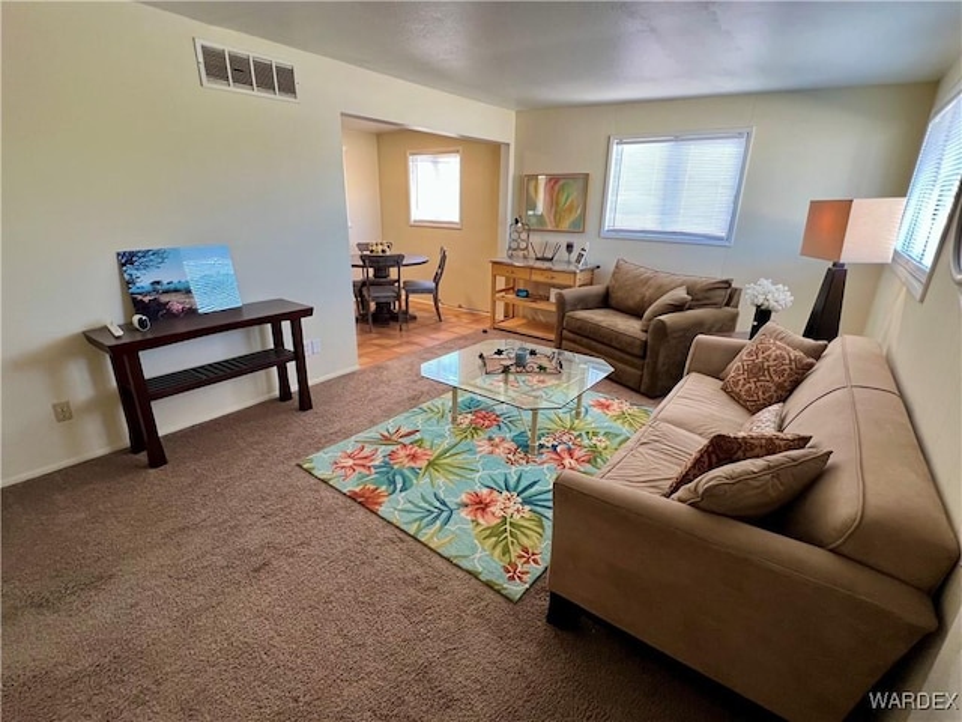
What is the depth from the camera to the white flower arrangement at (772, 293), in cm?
306.0
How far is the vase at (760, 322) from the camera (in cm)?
318.9
